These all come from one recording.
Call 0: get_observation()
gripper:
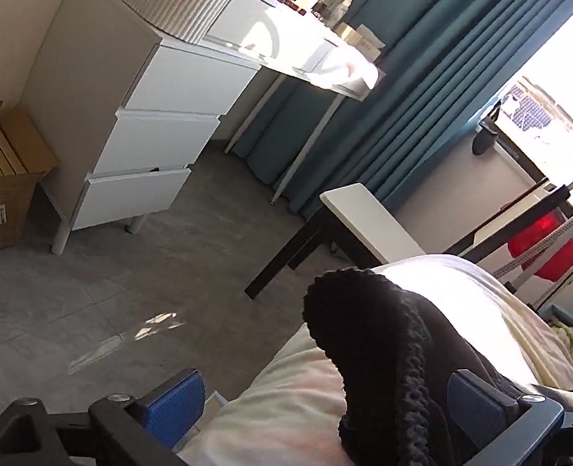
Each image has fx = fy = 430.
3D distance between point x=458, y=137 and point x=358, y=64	2 ft
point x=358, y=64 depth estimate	4 ft
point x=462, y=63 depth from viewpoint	5 ft
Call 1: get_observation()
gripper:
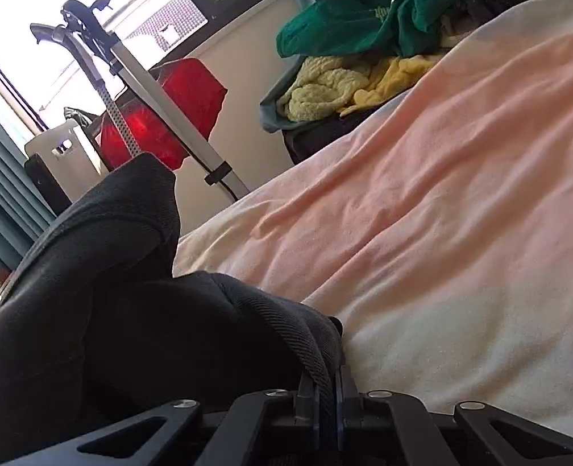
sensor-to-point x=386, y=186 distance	1 ft
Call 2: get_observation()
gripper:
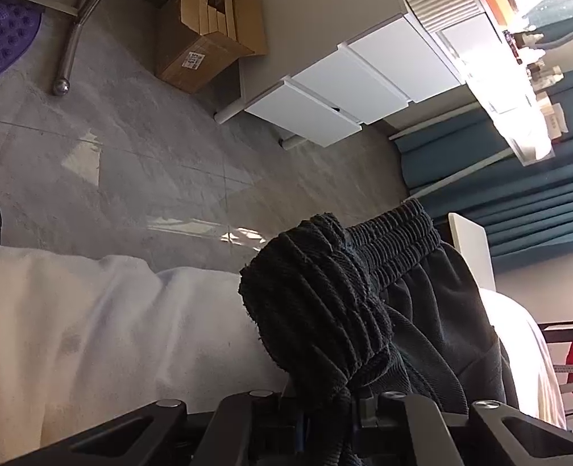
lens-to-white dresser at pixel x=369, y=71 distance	3 ft
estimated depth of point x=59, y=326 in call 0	3 ft
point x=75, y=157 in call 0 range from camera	3 ft
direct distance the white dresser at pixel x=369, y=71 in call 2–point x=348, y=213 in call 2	2 ft
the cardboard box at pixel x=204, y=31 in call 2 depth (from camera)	3 ft
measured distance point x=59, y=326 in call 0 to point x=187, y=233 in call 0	2 ft
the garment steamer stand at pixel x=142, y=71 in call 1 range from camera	3 ft
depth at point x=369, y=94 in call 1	3 ft
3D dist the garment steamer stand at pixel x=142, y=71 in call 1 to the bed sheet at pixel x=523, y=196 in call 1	3 ft
